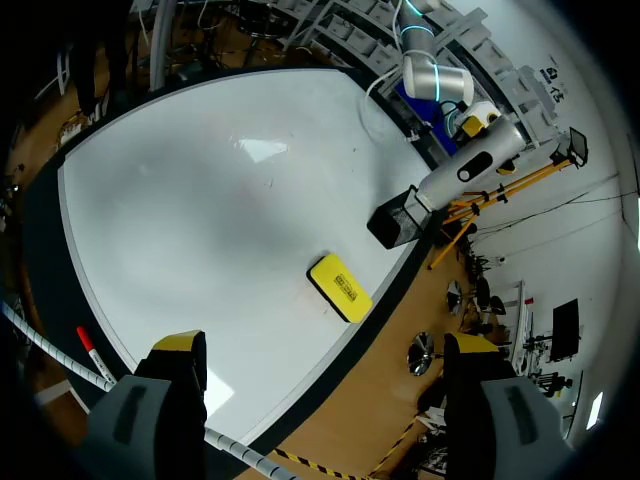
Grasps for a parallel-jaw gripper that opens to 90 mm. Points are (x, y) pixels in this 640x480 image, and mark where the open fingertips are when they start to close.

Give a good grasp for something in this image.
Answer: [[322, 313], [360, 283]]

